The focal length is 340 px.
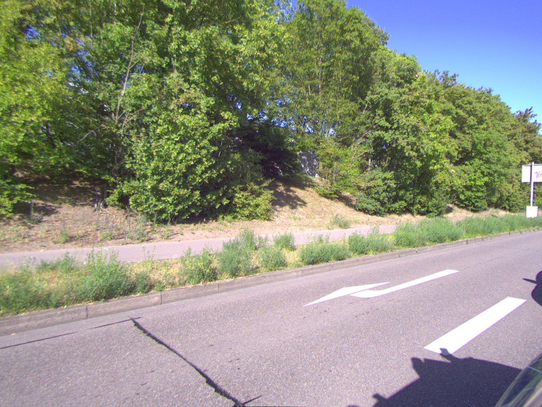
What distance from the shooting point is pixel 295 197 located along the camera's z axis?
16.9 m

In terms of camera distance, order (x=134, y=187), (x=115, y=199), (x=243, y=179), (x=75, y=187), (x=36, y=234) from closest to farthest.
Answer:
(x=36, y=234) → (x=134, y=187) → (x=115, y=199) → (x=75, y=187) → (x=243, y=179)

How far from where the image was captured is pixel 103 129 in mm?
10003

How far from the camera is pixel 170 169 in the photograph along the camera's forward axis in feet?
33.4

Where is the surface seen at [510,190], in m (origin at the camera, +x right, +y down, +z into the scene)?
(22.70, -1.17, 32.14)

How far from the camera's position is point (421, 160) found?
19258 millimetres

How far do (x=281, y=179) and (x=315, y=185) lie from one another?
2480mm

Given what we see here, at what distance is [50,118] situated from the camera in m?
9.31

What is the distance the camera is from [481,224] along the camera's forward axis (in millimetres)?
14138

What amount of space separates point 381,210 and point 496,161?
1554 cm

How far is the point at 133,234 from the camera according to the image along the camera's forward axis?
8989mm

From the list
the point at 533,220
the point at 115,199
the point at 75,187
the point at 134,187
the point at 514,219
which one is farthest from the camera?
the point at 533,220

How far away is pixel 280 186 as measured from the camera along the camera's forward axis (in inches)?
700

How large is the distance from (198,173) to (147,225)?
216cm

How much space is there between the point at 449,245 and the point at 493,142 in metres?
20.3

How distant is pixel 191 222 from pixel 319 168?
14261mm

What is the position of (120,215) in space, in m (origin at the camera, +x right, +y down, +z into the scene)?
(-4.62, 0.34, 10.23)

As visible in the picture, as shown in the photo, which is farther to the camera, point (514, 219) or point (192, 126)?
point (514, 219)

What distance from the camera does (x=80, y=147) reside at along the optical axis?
10.1 meters

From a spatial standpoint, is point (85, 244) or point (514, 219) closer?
point (85, 244)

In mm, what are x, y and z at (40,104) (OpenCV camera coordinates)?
(-5741, -2370, 8272)

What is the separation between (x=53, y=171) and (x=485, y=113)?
31.4m

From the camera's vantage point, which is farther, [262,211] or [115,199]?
[262,211]
